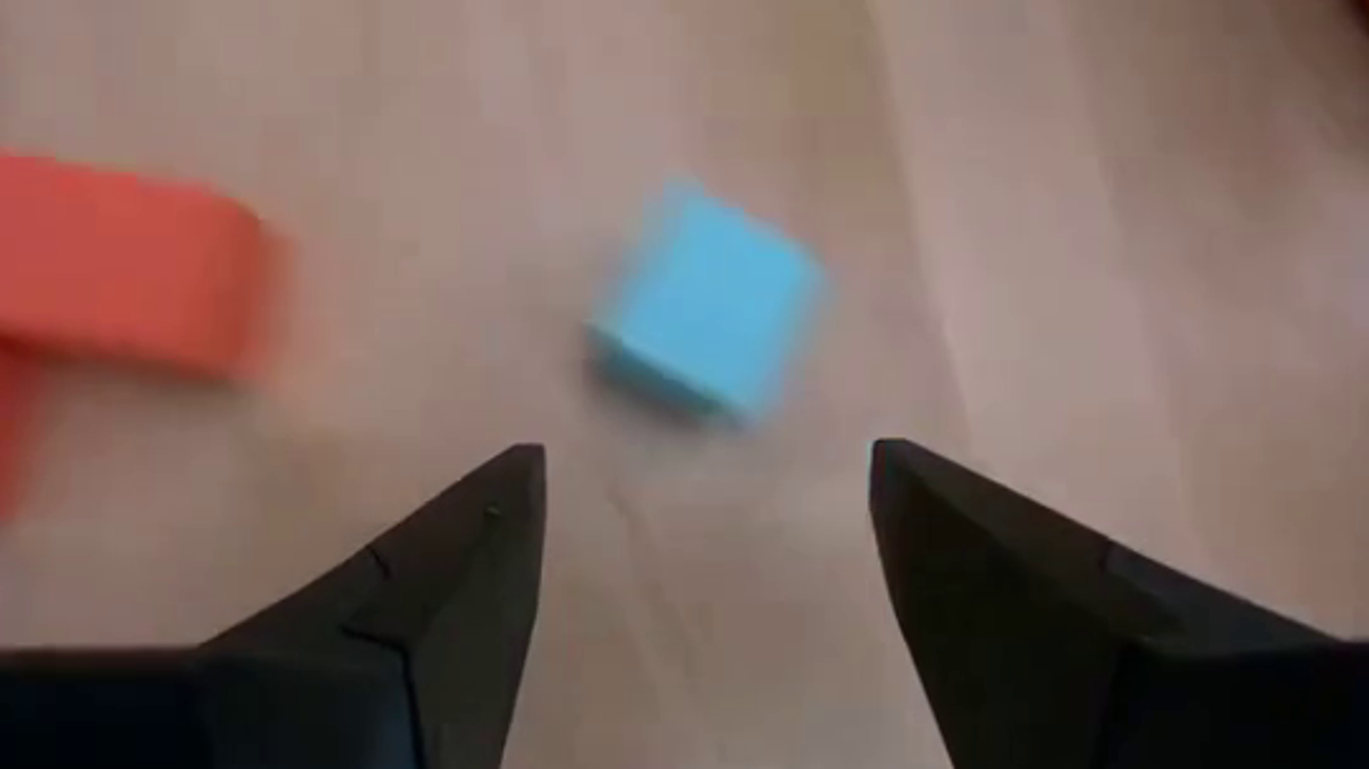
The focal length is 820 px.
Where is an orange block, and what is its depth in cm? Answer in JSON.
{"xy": [79, 261], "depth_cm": 12.6}
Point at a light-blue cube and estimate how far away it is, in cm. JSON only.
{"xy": [704, 317], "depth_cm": 13.5}
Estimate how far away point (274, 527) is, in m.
0.150
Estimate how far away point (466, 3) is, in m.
0.173
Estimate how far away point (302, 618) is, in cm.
6.2
